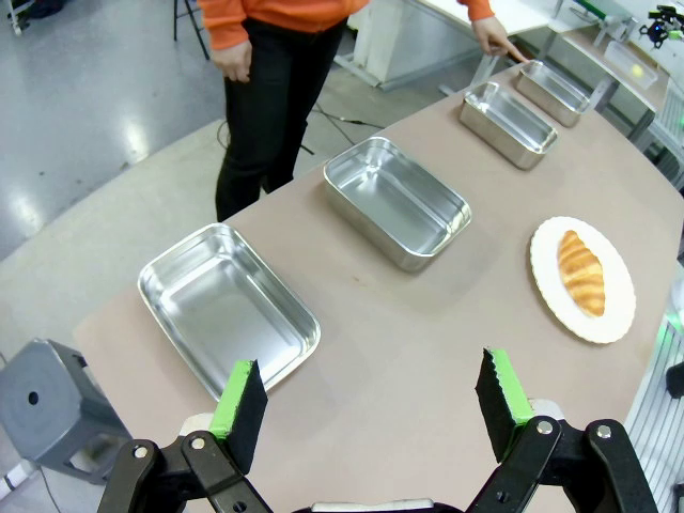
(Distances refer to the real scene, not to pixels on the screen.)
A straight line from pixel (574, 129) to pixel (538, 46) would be 103 inches long.
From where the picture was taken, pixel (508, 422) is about 4 inches away.
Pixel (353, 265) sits 19 inches from the camera.
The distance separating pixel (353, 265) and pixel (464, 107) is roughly 15 inches.
